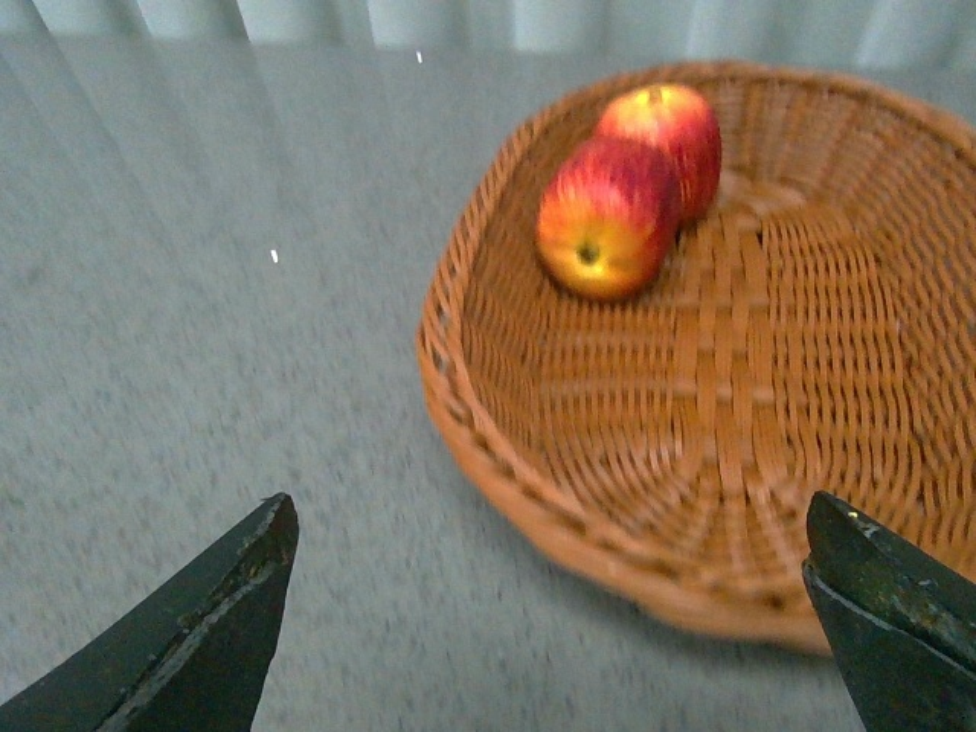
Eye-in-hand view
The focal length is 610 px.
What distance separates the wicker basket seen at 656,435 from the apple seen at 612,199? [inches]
~3.9 in
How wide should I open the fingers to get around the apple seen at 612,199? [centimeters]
Maybe 6.3 cm.
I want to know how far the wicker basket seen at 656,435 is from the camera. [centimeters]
It's roughly 24.1 cm from the lens.
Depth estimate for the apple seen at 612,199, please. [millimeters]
254 mm.
